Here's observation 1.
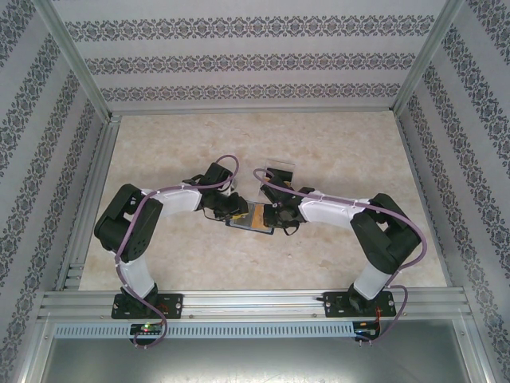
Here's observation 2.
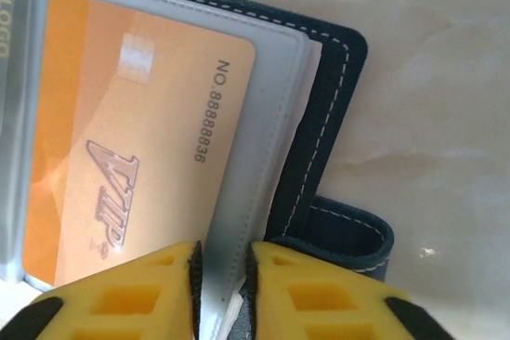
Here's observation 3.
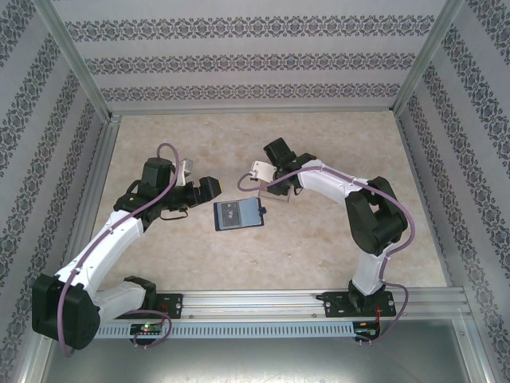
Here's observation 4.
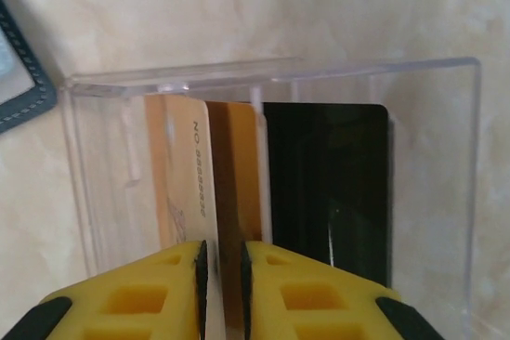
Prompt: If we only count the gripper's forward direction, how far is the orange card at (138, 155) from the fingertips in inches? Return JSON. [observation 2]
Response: {"value_in": 0.4}

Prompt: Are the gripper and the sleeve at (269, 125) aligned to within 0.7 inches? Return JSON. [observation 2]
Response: {"value": false}

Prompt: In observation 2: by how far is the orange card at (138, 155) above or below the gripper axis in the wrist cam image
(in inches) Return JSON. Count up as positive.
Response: {"up_in": 1.0}

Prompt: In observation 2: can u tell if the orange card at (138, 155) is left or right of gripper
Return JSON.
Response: {"value": "left"}

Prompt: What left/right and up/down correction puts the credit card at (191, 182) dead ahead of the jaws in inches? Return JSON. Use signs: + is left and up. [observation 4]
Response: {"left_in": 0.4, "up_in": 0.5}

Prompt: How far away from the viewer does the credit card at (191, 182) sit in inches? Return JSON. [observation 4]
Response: {"value_in": 4.0}

